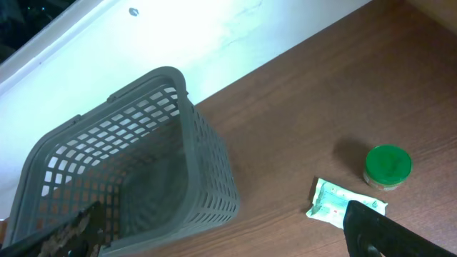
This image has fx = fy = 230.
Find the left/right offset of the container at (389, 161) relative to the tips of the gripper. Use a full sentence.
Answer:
Relative to the jaws, the side-to-side position of the container at (389, 161) is 27.6 centimeters to the right.
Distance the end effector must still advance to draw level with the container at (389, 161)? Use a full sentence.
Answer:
To be level with the container at (389, 161), the gripper must still advance 26.2 centimeters.
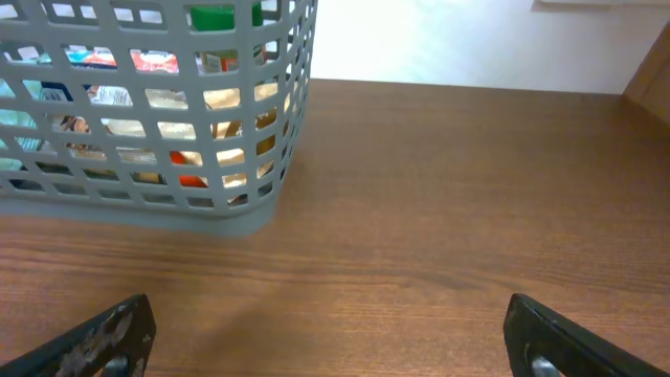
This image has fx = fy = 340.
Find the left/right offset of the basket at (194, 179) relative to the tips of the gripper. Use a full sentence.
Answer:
Relative to the jaws, the side-to-side position of the basket at (194, 179) is 10.8 centimeters to the left.
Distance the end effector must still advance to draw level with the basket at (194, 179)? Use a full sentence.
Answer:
To be level with the basket at (194, 179), the gripper must still advance 17.0 centimeters.
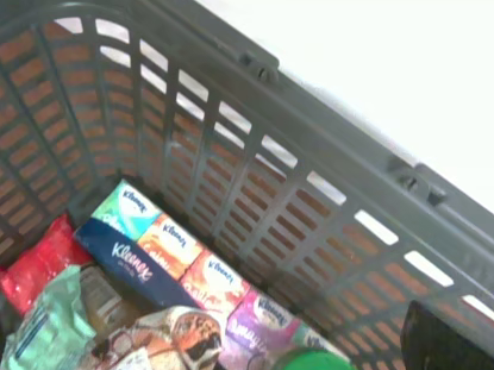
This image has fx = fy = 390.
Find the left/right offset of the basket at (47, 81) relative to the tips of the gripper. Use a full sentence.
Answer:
Relative to the jaws, the side-to-side position of the basket at (47, 81) is 12.5 centimeters to the left.
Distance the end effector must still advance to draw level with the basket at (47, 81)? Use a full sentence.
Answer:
To be level with the basket at (47, 81), the gripper must still advance 23.0 centimeters.
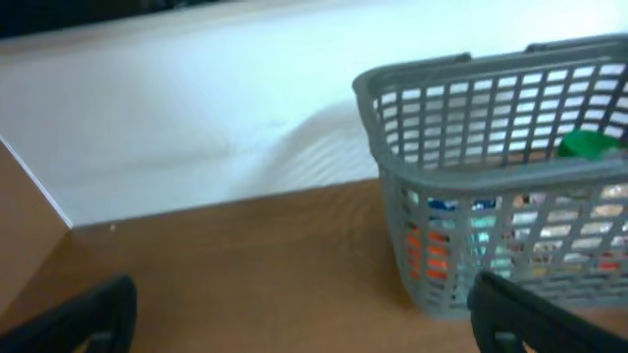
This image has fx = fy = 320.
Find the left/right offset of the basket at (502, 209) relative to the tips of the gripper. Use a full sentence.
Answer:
Relative to the jaws, the side-to-side position of the basket at (502, 209) is 16.7 centimeters to the right.
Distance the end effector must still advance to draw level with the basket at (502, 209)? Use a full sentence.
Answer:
To be level with the basket at (502, 209), the gripper must still advance 17.0 centimeters.
